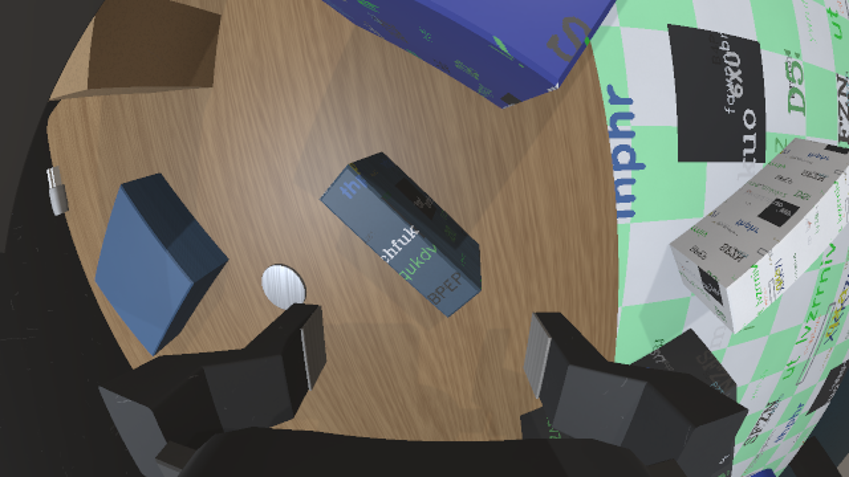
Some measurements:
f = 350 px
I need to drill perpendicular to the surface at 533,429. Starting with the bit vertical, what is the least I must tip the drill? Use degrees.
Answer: around 90 deg
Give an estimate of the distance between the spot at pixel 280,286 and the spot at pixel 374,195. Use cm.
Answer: around 8.7 cm
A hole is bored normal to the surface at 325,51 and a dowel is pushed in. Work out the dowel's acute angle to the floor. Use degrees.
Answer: around 90 deg
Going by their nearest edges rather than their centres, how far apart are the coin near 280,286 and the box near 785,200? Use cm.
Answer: around 16.3 cm
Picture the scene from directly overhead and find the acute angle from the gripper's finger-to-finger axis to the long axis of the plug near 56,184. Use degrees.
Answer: around 84 deg
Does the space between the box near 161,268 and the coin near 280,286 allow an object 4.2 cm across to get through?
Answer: no
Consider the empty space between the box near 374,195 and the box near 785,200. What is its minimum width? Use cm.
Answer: around 8.5 cm
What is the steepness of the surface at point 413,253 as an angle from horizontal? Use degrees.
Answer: around 0 deg
